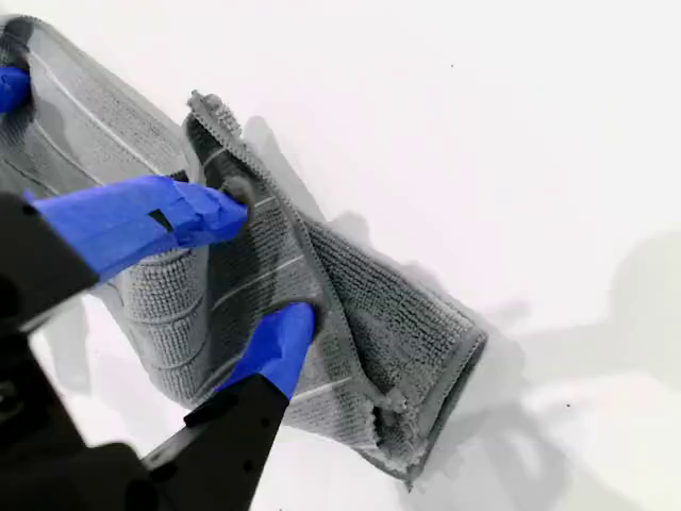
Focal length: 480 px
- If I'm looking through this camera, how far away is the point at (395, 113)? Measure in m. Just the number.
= 0.163
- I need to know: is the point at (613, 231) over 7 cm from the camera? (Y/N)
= Y
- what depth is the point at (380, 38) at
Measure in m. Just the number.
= 0.159
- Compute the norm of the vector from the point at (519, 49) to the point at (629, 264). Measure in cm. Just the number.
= 7.0
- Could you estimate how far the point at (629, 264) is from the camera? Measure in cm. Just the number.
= 14.0
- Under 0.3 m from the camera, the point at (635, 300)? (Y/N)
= Y
